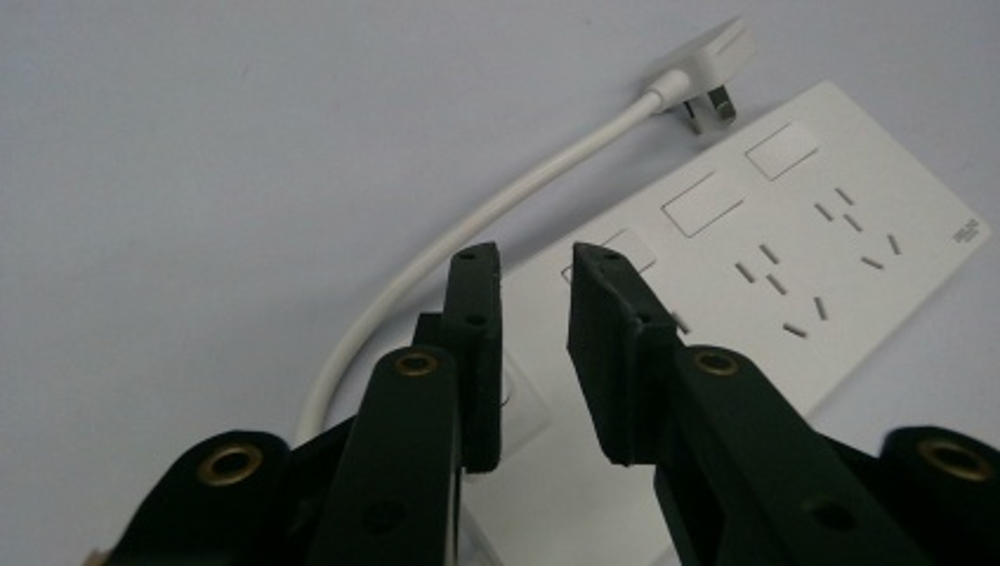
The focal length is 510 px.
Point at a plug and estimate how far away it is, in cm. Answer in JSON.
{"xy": [711, 57], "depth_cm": 18.5}
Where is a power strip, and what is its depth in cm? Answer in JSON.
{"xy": [803, 234], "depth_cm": 17.2}
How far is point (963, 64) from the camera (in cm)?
25.4
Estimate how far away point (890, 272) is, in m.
0.17
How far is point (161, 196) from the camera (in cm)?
17.5
